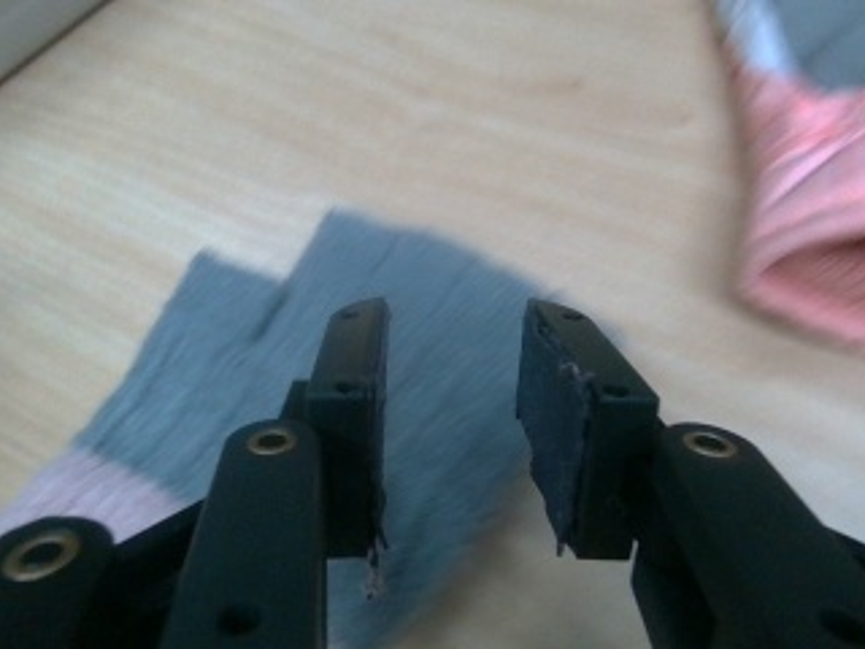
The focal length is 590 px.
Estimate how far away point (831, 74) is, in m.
0.171
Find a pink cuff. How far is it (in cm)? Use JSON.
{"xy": [858, 250], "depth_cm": 14.6}
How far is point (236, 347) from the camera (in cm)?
17.4
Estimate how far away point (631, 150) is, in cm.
20.7
